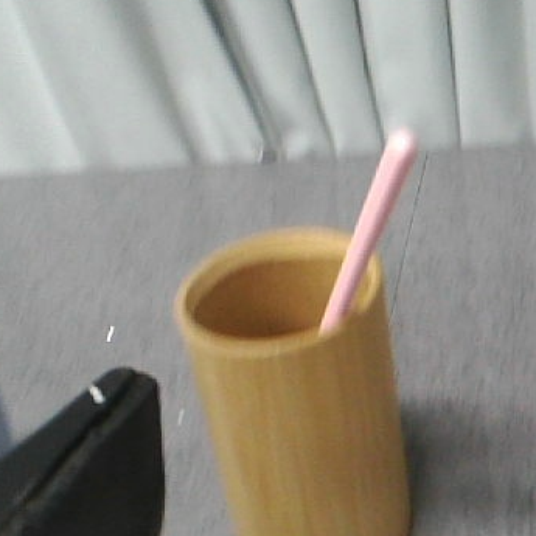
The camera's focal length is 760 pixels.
For alignment with the cup at (300, 404), what lateral step should the arm take? Give it in inches.
Answer:
left 0.8
What's the approach-axis offset to the cup at (300, 404) from the fingertips? Give it in inches. Just the number.
Answer:
5.4
